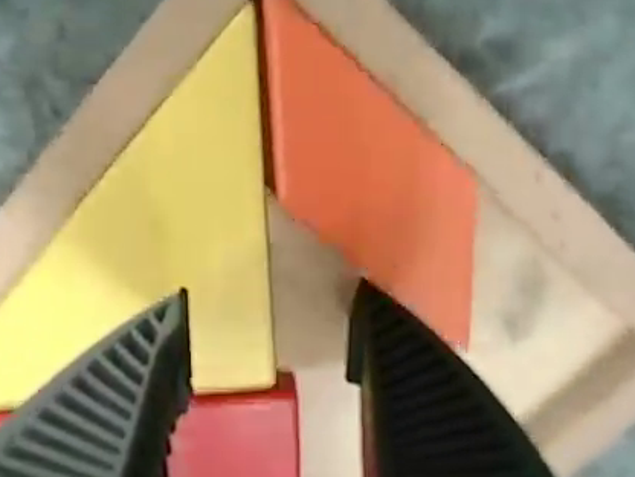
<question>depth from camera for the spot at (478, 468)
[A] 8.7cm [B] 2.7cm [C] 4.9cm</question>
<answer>A</answer>
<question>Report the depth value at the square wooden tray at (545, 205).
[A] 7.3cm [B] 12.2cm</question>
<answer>B</answer>
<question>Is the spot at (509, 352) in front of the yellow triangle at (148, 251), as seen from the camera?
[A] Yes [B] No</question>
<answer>B</answer>
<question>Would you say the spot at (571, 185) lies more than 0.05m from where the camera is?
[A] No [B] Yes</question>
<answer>B</answer>
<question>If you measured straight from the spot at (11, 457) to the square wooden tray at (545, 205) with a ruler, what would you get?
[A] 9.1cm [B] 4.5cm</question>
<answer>A</answer>
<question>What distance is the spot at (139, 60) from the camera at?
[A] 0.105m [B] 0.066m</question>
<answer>A</answer>
